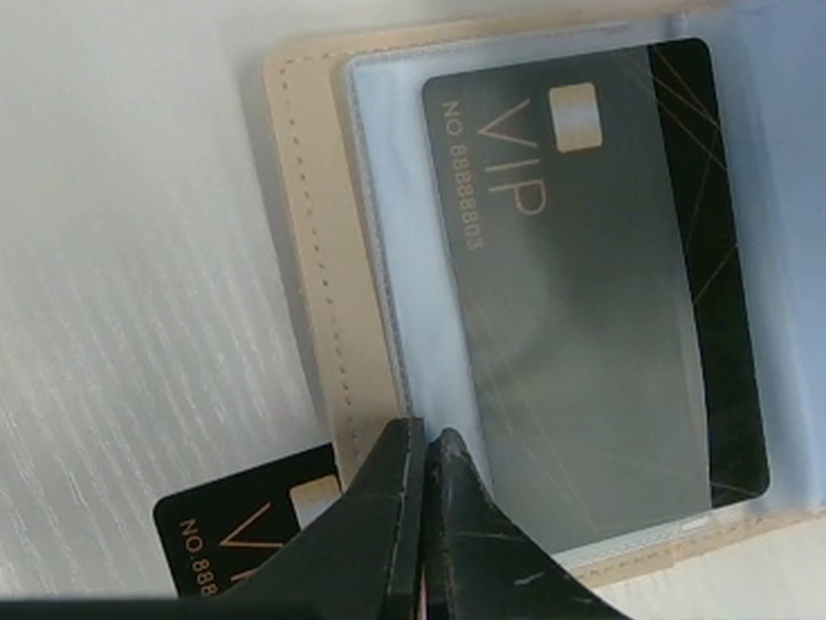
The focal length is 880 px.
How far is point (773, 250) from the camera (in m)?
0.16
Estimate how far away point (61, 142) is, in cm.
14.0
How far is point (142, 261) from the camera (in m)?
0.14
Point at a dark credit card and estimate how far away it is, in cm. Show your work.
Position in the image: (580, 167)
Opposite edges: (563, 59), (636, 528)
Size in the image = √((636 - 563)² + (528 - 59)²) = 475 px
Real size ≈ 8.5 cm
Depth = focal length · real size / size in the image = 880 · 8.5 / 475 = 15.7 cm
